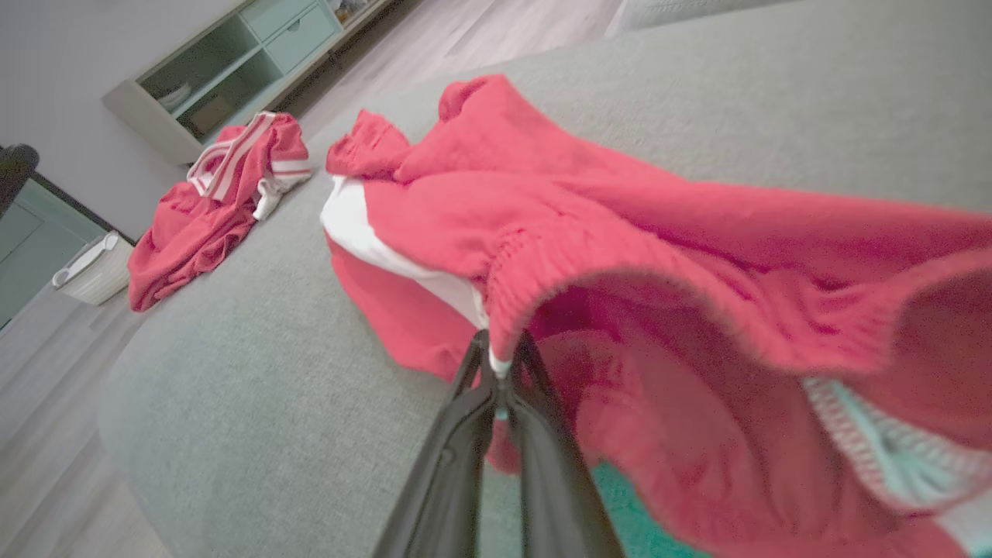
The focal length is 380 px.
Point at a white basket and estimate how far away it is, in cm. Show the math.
Position in the image: (88, 266)
Edge pixels: (83, 254), (115, 295)
Span in pixels = √((115 − 83)² + (295 − 254)²) = 52 px
Actual span ≈ 19.9 cm
Depth = focal length × actual span / span in pixels = 380 × 19.9 / 52 = 145.4 cm
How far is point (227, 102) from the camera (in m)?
1.839
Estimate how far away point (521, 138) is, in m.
0.163
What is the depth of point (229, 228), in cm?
36.5
